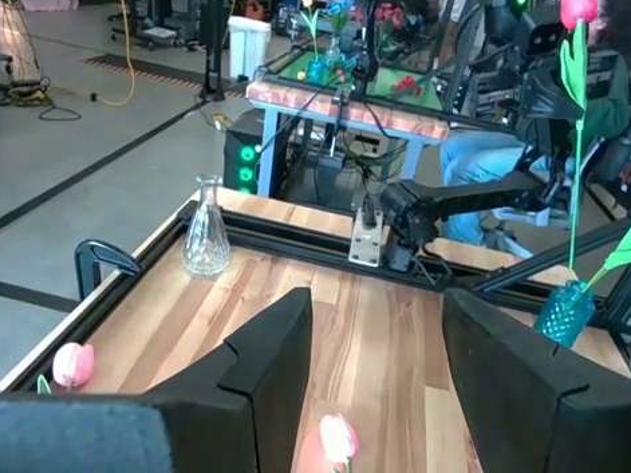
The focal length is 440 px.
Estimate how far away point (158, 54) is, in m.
5.107
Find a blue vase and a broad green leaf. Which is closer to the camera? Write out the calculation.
Blue vase: pixel (568, 311), depth ≈ 55.5 cm
Broad green leaf: pixel (622, 257), depth ≈ 48.0 cm
Compare the depths: 48.0 < 55.5
Closer to the camera: broad green leaf
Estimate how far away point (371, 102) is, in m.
1.711
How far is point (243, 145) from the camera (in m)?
2.239
